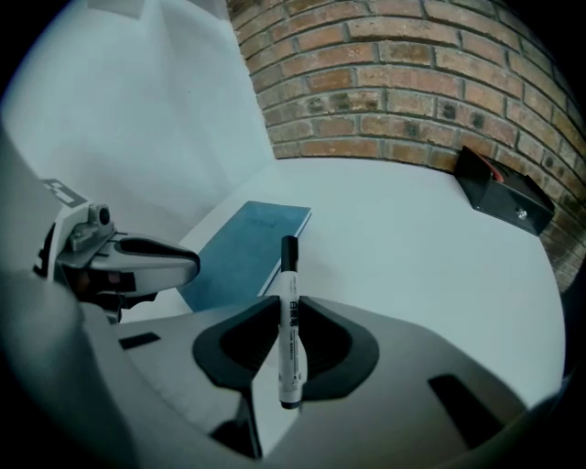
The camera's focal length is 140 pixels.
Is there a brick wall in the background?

Yes, there is.

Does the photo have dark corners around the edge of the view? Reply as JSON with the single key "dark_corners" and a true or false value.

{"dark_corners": true}

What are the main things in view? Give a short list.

Marker, blue book, black box, white table, brick wall, gripper parts

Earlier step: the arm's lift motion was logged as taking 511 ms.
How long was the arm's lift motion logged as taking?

511 ms

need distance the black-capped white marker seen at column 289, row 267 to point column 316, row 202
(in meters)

0.150 meters

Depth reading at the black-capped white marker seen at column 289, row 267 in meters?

0.128 meters

